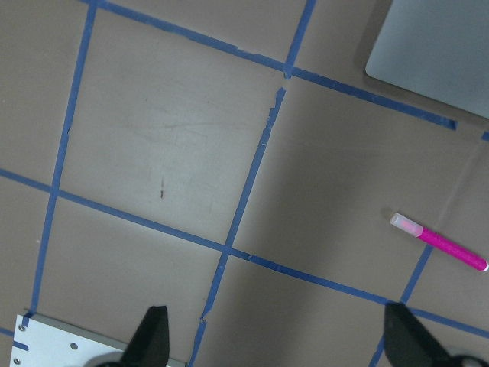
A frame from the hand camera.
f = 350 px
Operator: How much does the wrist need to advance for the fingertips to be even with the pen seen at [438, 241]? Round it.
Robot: Around 11 inches.
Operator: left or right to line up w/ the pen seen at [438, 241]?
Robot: Right.
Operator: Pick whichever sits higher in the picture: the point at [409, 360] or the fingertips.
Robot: The fingertips.
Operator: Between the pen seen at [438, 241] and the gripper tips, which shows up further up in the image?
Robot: The pen seen at [438, 241].
